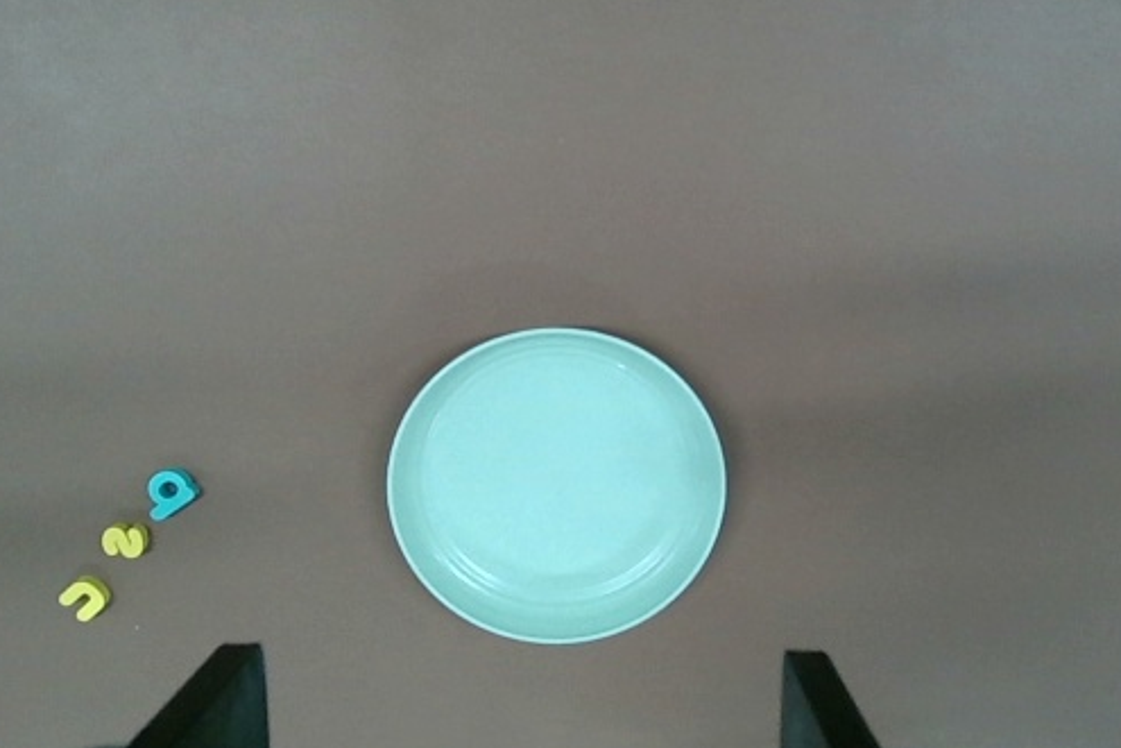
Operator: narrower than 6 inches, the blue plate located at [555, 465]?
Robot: No
